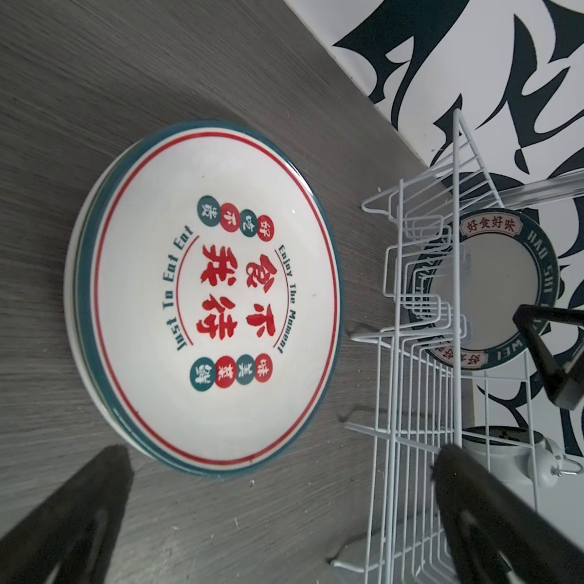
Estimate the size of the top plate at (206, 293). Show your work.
Real size ≈ 18.9 cm
Edge pixels: (174, 126), (240, 468)
Apparent size = √((240 − 174)² + (468 − 126)²) = 348 px
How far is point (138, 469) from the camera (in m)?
0.184
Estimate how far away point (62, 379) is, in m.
0.161
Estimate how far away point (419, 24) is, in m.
0.384
